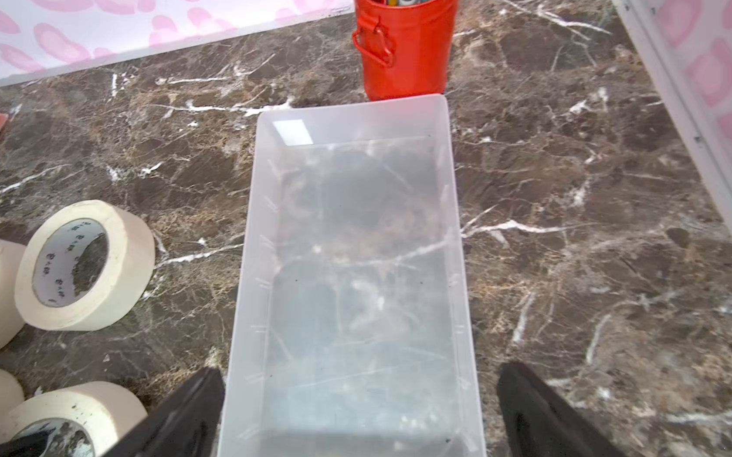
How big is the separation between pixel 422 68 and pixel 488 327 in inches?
8.73

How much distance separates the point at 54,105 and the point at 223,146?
0.275 meters

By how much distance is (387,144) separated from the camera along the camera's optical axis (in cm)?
30.7

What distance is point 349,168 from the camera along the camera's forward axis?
30.3cm

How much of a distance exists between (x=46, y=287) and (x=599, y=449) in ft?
1.363

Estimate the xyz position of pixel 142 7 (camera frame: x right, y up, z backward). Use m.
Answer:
(-0.299, 0.276, -0.368)

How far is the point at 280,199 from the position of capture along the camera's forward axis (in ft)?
0.987

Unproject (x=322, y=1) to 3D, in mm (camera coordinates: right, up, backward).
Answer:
(-61, 292, -392)

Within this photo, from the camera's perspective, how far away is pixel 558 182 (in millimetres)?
281

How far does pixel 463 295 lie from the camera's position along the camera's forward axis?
0.211 m

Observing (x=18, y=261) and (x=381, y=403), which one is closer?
(x=381, y=403)

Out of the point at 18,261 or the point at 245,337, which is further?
the point at 18,261

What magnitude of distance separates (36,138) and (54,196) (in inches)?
3.93

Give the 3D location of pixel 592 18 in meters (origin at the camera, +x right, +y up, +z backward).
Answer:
(0.251, 0.218, -0.329)

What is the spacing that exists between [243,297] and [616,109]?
38.4 centimetres

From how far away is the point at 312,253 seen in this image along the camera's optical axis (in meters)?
0.282

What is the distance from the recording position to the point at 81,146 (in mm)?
351

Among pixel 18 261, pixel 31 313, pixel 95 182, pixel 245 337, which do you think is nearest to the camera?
pixel 245 337

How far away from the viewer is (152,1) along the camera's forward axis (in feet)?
1.193

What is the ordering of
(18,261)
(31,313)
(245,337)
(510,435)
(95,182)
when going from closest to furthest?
(510,435) < (245,337) < (31,313) < (18,261) < (95,182)

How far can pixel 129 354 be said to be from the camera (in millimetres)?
273

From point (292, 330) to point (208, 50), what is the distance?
360mm

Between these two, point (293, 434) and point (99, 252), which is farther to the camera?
point (99, 252)
